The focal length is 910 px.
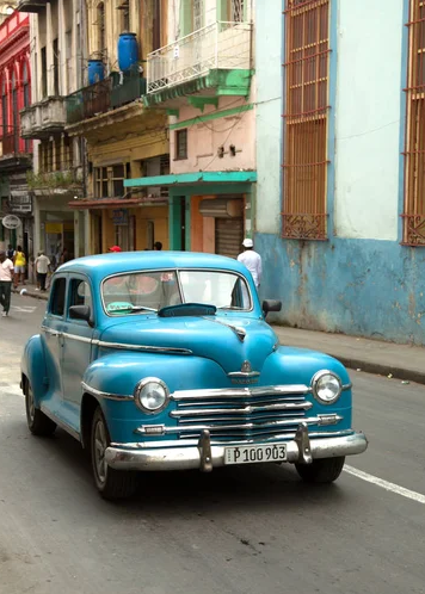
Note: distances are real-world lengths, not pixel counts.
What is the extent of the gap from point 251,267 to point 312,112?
11.0 feet

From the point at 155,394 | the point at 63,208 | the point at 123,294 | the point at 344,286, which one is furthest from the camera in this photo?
the point at 63,208

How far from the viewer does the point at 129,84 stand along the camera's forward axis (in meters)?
26.3

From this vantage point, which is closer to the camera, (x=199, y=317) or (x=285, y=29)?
(x=199, y=317)

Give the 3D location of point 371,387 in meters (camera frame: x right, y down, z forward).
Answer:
(1.92, 1.09, 10.95)

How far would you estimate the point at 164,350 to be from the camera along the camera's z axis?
586cm

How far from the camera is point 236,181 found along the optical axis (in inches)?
786

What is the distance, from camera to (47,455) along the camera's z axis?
24.5 feet

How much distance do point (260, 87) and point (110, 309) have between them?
13.4 m

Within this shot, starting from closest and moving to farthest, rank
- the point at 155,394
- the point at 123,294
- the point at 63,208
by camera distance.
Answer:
1. the point at 155,394
2. the point at 123,294
3. the point at 63,208

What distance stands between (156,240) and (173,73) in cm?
674

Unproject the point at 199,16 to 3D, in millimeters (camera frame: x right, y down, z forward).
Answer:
(-317, -7108, 22771)

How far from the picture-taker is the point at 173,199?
24.7 metres

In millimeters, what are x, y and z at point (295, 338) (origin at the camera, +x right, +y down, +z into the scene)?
(1436, 713, 15689)

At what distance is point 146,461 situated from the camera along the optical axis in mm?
5396

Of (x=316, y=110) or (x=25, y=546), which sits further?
(x=316, y=110)

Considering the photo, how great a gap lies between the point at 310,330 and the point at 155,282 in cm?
1043

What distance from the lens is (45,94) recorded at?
38.9 metres

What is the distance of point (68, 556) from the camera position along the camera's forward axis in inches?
193

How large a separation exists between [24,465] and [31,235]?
36790mm

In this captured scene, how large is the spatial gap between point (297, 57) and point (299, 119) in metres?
1.21

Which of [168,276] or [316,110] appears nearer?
[168,276]

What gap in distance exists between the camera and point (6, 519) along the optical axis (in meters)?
5.64
